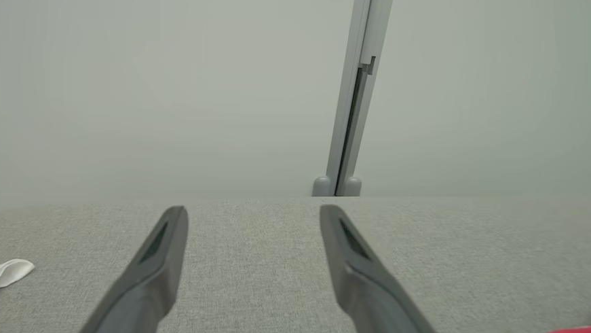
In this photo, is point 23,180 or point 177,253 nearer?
point 177,253

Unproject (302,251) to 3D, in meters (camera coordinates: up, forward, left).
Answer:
(-0.084, 0.326, -0.007)

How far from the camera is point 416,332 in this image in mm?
64

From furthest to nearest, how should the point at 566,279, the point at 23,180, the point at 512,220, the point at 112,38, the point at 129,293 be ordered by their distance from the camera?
the point at 23,180 → the point at 112,38 → the point at 512,220 → the point at 566,279 → the point at 129,293

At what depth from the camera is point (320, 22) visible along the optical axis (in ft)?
2.118

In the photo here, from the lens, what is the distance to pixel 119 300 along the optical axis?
0.213 feet

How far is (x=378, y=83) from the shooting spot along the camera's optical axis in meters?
0.714

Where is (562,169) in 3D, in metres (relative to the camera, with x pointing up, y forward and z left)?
(-0.009, 0.886, -0.667)

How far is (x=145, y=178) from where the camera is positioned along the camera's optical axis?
0.714 m

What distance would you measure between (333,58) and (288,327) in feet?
1.815

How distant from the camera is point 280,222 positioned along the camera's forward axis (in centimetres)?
37.8

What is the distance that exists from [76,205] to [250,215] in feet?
0.732

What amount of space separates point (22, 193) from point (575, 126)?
1.283 m

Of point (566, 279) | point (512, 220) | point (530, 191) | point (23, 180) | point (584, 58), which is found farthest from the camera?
point (530, 191)

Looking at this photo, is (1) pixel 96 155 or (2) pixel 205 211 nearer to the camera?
(2) pixel 205 211

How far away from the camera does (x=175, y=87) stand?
646mm

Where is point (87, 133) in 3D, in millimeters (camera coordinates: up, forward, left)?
(69, 650, 427)

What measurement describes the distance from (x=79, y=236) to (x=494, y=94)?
82.1cm

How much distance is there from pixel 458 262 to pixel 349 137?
1.533 ft

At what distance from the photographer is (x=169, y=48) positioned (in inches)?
24.18

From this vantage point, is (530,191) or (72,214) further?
(530,191)

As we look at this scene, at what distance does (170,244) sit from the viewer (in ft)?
0.272

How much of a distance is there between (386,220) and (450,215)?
0.298 ft
